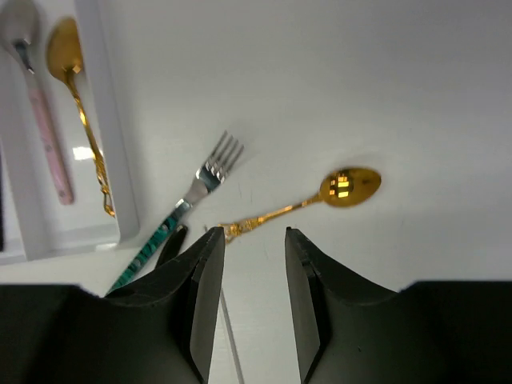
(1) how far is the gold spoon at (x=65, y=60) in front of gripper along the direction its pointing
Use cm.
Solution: 20.1 cm.
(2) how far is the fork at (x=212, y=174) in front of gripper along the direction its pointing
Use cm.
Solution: 12.6 cm.
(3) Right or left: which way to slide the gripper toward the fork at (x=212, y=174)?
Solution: Left.
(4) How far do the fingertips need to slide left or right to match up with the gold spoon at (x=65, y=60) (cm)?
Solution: Left 17.8 cm.
